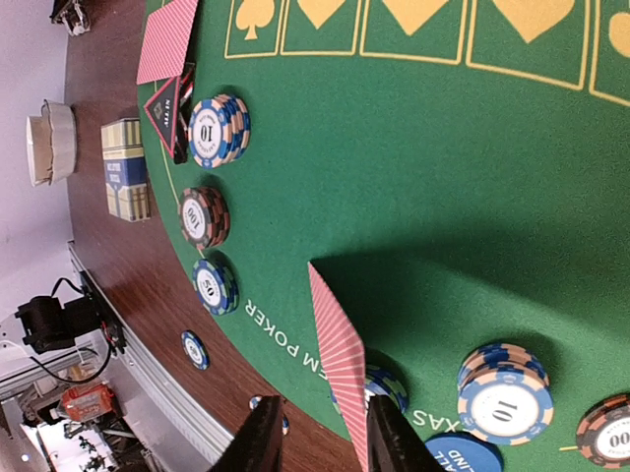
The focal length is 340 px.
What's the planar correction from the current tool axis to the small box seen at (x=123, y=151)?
Left by 17.0 centimetres; up by 5.2 centimetres
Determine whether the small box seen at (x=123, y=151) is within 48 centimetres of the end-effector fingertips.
Yes
